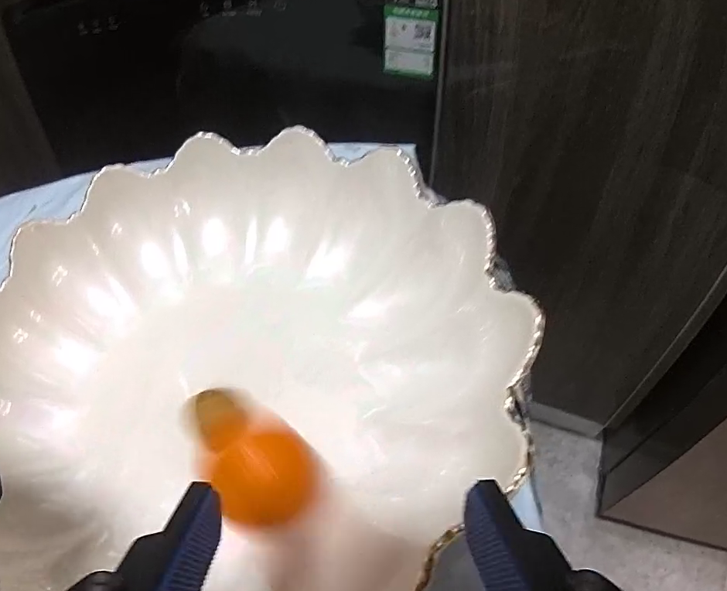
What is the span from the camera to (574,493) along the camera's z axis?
2.135 ft

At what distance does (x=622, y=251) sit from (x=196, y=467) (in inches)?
16.72

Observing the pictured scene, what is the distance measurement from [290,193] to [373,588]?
21.3cm

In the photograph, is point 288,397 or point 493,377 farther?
point 288,397

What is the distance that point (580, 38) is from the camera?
11.99 inches

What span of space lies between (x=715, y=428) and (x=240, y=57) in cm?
59.6

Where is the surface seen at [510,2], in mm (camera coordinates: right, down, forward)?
(113, -230, 307)

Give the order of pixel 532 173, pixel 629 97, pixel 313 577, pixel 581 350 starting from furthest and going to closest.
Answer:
pixel 581 350 → pixel 532 173 → pixel 629 97 → pixel 313 577

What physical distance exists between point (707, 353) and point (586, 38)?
0.352m

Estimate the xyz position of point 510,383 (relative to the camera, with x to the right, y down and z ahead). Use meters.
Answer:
(0.054, 0.031, 0.167)

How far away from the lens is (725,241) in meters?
0.360

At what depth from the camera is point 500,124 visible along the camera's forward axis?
390 millimetres

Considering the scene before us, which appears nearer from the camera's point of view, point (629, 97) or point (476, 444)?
point (476, 444)

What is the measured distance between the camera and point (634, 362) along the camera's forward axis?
52.4 centimetres

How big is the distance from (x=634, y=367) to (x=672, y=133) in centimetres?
31.9

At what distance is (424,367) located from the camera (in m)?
0.220

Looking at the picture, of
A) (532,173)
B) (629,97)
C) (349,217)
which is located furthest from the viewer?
(532,173)

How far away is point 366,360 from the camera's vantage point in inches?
9.25

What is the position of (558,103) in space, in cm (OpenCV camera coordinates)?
(16.2, -16.5, 35.3)

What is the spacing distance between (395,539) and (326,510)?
3.8cm

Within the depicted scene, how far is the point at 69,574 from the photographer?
143 mm

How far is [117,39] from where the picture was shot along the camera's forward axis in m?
0.438

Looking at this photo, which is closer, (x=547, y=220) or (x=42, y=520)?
(x=42, y=520)
